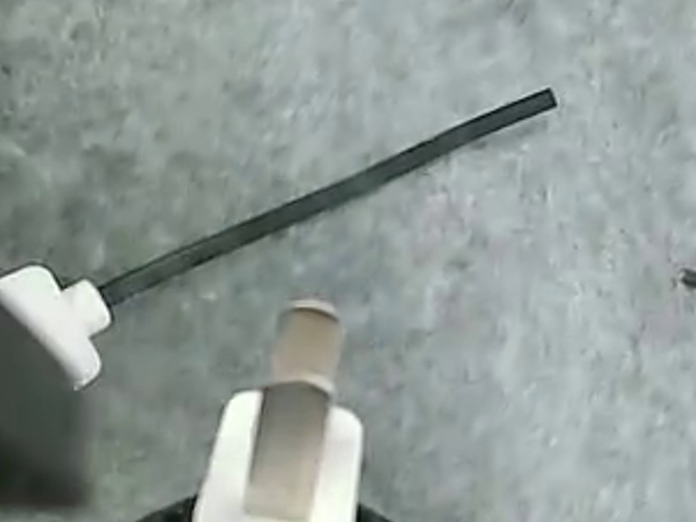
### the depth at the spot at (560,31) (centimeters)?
29.7 cm

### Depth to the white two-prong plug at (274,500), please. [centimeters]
11.4 cm

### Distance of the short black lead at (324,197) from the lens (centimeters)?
26.4 cm

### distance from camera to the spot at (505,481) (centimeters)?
27.9 cm

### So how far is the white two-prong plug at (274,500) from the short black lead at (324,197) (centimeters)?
15.6 cm

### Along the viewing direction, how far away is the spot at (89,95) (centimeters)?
24.4 cm

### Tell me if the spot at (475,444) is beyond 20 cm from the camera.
Yes

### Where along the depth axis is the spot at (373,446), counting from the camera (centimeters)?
26.4 cm

